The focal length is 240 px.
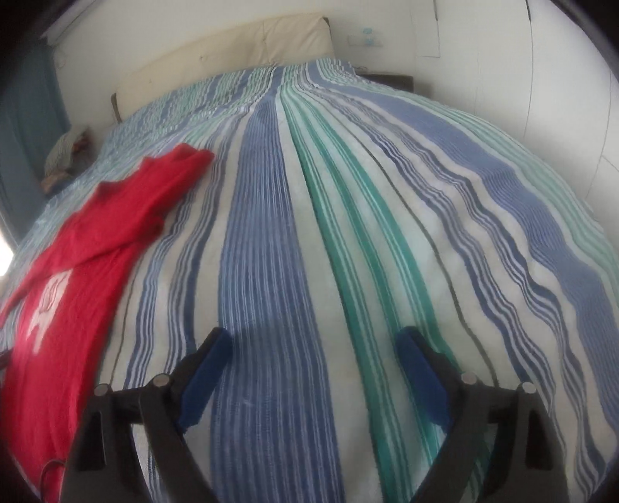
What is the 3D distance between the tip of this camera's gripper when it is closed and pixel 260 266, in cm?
4.8

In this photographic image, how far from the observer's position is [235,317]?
0.116 metres

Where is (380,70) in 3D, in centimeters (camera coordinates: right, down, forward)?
(49.6, -139.7, 124.0)

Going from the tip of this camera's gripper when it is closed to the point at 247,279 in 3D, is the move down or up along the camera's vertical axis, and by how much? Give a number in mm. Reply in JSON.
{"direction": "up", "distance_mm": 28}

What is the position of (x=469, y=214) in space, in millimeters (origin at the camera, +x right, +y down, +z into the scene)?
(108, -35, 135)

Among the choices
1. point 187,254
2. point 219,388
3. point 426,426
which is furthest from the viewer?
point 187,254

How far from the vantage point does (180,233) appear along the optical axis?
0.571 feet

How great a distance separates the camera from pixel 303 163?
0.210m

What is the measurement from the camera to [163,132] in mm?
745

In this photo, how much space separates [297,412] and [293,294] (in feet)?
0.190

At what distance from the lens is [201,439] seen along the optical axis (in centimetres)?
7.4

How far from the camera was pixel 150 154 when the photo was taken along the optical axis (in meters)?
0.416

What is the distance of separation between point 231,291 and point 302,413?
0.246ft

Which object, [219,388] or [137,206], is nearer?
[219,388]

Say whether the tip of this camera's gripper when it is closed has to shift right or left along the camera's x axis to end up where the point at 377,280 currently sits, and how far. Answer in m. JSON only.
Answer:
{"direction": "right", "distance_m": 0.032}

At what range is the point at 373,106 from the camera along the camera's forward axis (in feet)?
0.972

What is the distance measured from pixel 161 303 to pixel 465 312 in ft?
0.559

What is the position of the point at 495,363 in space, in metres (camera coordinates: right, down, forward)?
(0.082, 0.044, 0.077)

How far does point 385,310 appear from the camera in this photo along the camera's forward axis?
0.106 metres

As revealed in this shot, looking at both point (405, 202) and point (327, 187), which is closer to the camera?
point (405, 202)

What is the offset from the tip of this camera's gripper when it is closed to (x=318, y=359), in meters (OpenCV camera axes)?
(0.002, 0.003, -0.033)

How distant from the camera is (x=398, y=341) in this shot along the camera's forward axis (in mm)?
93

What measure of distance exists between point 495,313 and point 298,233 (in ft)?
0.403

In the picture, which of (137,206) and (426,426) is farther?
(137,206)

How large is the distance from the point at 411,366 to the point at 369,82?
80.8 centimetres

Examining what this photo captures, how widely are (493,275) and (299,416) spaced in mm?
120

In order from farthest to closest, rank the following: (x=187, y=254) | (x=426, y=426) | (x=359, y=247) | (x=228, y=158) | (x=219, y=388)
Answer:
1. (x=228, y=158)
2. (x=187, y=254)
3. (x=359, y=247)
4. (x=219, y=388)
5. (x=426, y=426)
